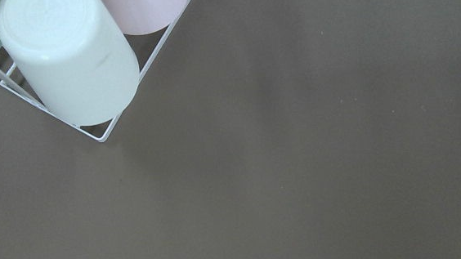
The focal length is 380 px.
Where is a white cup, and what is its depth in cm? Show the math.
Location: (61, 36)
Edge pixels: (24, 76), (111, 18)
Size in pixels = √((111 − 24)² + (76 − 18)²) = 105 px
True size ≈ 6.0 cm
Distance = focal length × true size ÷ size in pixels = 380 × 6.0 ÷ 105 = 21.7 cm
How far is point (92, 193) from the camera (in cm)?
35.0
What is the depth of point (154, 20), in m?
0.273
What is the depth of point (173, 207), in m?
0.356
